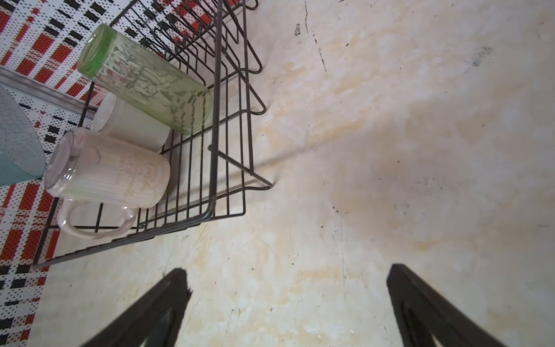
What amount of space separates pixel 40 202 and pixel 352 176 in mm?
854

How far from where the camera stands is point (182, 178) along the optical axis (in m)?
0.371

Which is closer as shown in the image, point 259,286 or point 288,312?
point 288,312

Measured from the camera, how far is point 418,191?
0.597 feet

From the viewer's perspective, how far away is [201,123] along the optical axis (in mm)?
336

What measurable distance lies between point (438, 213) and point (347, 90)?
6.04 inches

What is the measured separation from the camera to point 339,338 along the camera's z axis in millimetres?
189

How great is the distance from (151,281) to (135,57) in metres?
0.302

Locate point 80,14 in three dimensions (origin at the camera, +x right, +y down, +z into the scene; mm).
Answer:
(-453, -344, 492)

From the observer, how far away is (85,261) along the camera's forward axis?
474 mm

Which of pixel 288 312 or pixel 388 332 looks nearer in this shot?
pixel 388 332

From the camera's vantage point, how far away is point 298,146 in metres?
0.261

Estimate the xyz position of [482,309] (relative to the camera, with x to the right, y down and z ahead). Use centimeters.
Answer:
(14.6, 9.1, 14.5)

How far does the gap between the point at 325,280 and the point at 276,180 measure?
118 millimetres

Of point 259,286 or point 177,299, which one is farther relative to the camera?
point 259,286

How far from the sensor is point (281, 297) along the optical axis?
0.740 ft

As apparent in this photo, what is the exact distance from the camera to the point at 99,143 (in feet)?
0.933

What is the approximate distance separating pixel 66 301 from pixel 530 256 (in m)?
0.723

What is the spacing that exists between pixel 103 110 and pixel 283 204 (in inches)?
12.74

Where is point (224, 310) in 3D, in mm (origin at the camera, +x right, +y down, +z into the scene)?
(-63, 153, 260)

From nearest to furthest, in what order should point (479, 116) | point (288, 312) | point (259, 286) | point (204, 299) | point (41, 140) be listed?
point (479, 116) → point (288, 312) → point (259, 286) → point (204, 299) → point (41, 140)

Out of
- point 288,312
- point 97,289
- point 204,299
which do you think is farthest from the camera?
point 97,289

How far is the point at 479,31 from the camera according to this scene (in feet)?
0.604
